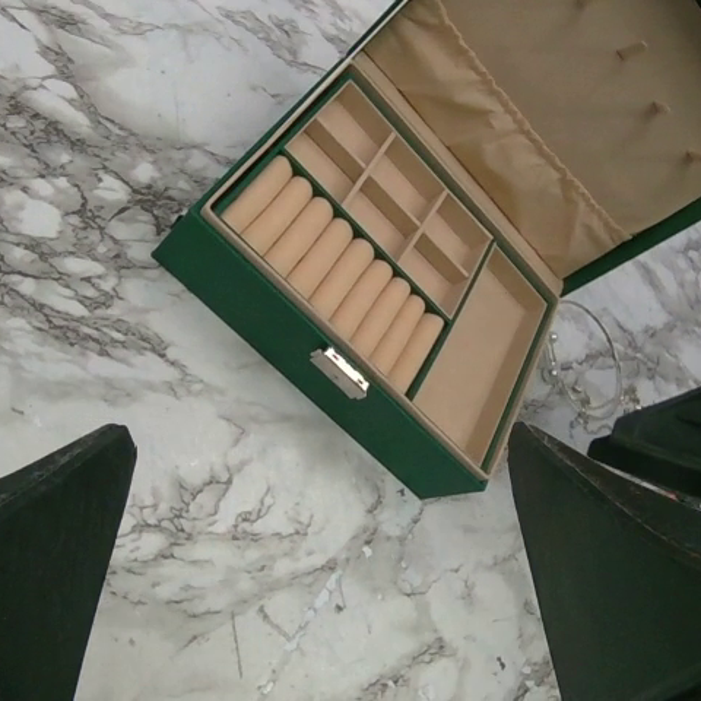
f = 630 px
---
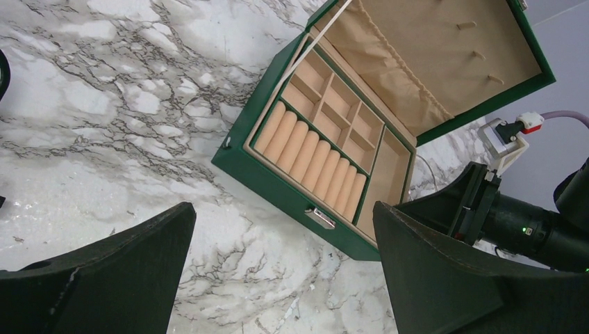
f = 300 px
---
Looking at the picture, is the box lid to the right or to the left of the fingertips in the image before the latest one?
Right.

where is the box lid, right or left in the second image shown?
Right.

